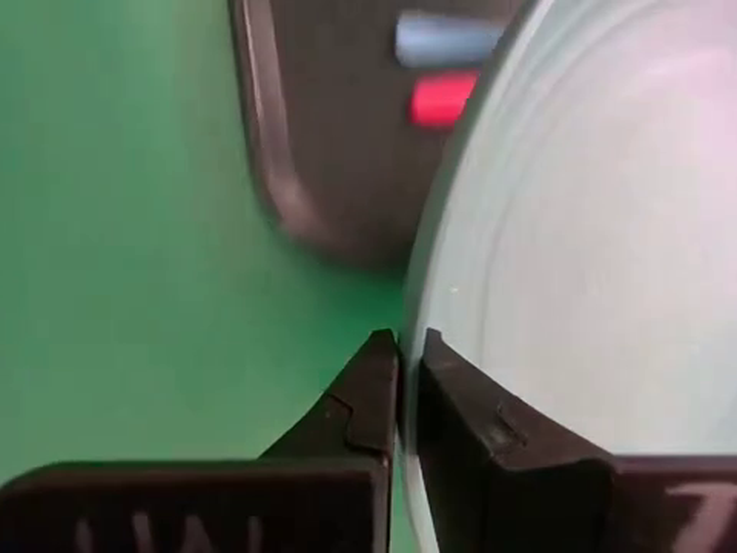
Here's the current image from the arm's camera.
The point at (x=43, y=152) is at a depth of 24.8 cm.
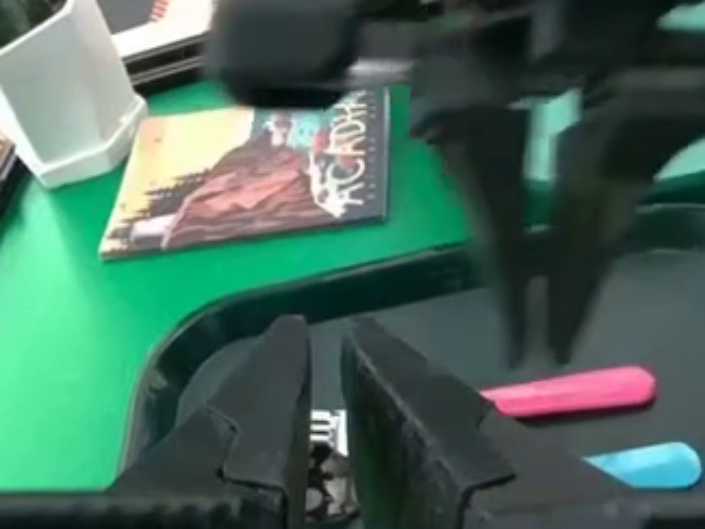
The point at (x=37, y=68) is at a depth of 51.4 cm.
